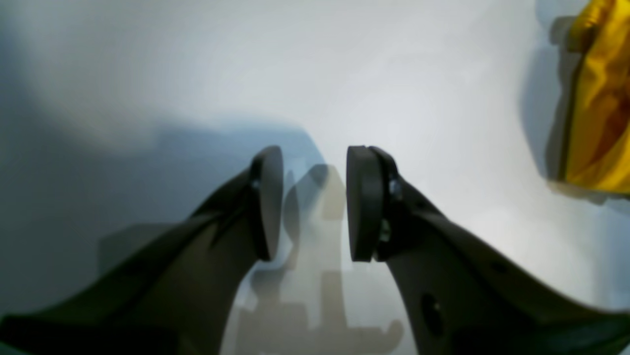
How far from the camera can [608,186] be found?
0.448 feet

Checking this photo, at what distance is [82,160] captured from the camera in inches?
5.29

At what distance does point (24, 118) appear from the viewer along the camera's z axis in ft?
0.43

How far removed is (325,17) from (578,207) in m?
0.18

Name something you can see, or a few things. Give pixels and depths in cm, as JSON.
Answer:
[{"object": "shirt", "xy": [600, 99], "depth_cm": 14.3}]

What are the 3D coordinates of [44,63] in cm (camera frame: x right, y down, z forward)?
(-13.9, -5.9, 13.2)

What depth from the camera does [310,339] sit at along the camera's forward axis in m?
0.14

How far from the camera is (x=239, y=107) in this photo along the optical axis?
14.2 cm

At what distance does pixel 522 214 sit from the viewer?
14.7 centimetres

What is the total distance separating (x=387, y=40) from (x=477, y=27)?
5.3 centimetres

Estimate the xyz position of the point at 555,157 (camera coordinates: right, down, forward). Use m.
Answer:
(0.134, -0.013, 0.150)

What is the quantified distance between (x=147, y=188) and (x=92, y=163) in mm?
30

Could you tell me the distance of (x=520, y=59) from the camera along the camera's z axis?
0.495 ft

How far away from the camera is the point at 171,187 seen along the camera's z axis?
13.9 centimetres

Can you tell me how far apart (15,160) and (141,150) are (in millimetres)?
61
